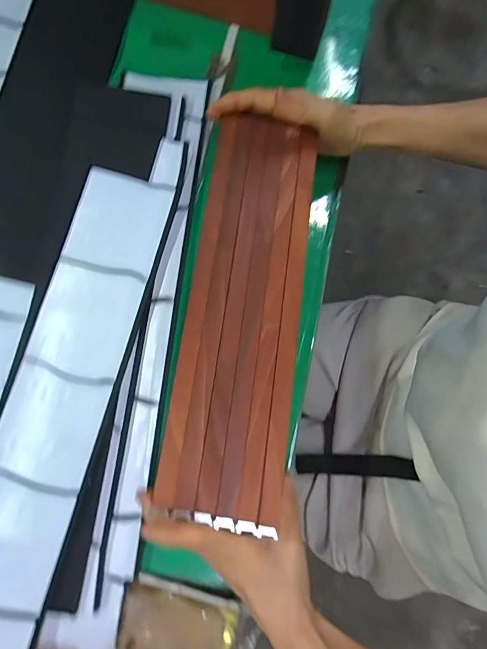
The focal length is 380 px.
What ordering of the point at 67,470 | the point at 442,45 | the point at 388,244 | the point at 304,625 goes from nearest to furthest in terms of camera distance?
the point at 304,625 → the point at 67,470 → the point at 388,244 → the point at 442,45

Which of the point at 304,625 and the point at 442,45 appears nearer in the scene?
the point at 304,625

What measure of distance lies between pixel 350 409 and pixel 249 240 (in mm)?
261

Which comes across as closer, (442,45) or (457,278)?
(457,278)

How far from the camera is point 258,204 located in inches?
12.69

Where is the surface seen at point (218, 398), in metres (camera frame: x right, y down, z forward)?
(-0.019, 0.056, 0.286)

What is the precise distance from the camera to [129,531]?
0.334 m

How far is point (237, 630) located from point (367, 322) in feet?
1.145

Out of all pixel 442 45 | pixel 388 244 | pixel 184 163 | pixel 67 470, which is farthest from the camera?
pixel 442 45

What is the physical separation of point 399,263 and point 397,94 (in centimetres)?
57.8

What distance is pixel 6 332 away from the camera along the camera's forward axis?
358 millimetres

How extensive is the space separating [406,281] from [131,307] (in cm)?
96.6

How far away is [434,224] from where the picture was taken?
104.1 cm

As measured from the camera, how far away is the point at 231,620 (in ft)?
1.071

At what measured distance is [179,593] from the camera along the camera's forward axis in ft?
1.081

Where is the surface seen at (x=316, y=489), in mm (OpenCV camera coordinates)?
(93, 210, 484)

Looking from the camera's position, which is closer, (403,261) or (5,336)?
(5,336)

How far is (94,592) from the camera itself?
322mm

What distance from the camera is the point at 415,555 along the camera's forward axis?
400 mm

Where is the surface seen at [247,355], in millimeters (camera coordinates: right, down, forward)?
(3, 25, 296)

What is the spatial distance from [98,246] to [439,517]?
405 millimetres

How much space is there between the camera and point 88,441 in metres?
0.338

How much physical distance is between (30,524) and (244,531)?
0.191 metres
